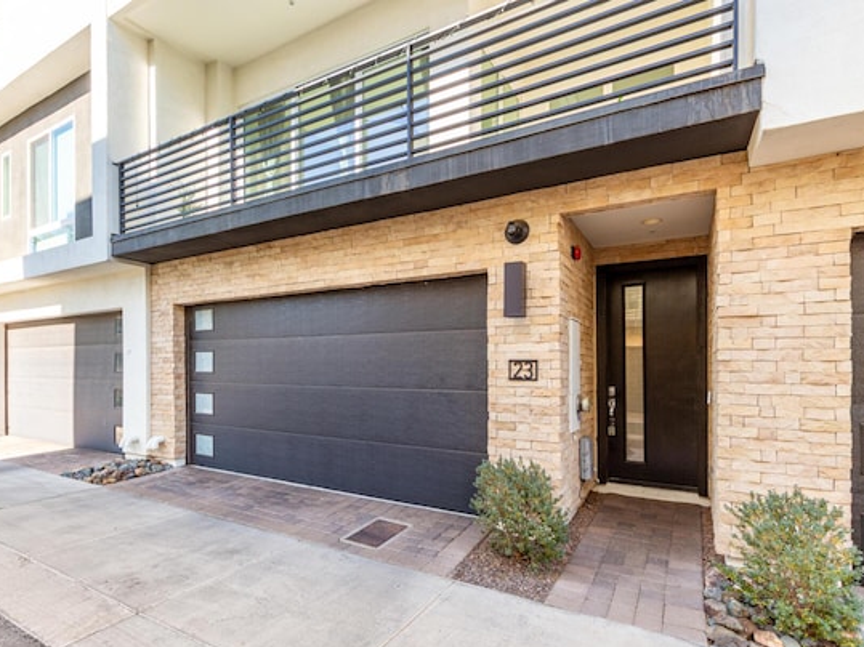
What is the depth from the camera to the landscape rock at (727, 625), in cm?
278.5
